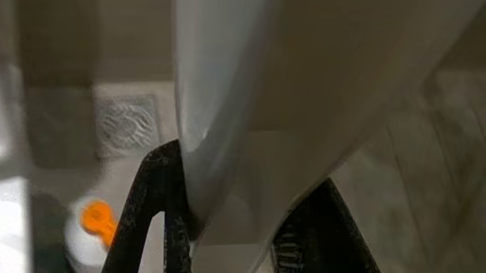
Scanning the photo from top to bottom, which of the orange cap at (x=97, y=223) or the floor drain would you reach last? the orange cap
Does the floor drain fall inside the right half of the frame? no
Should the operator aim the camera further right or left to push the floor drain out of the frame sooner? right
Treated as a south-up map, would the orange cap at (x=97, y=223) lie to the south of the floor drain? no
